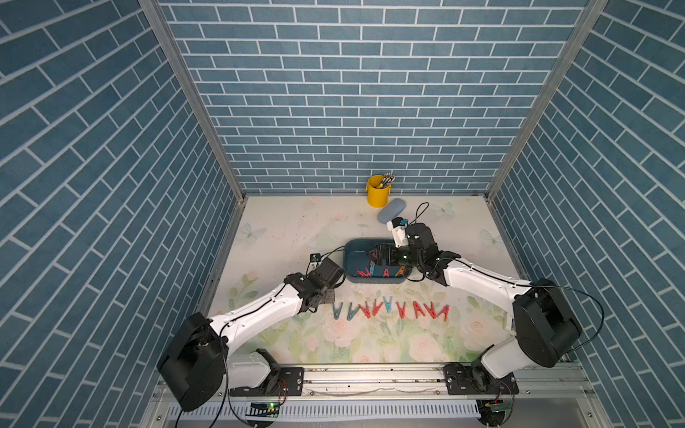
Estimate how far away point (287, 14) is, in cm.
73.2
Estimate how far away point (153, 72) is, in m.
0.736
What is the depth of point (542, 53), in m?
0.816
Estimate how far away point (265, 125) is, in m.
0.992
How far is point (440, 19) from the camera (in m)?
0.742
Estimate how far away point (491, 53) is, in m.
0.810
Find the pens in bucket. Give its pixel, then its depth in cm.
(388, 178), 105.7 cm
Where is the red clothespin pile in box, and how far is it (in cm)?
(386, 272), 96.1 cm
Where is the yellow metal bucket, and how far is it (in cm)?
(378, 197), 117.0 cm
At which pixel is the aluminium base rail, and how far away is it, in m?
(412, 383), 0.766 m
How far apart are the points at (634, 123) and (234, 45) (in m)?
1.087
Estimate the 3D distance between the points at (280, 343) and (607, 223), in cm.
98.4
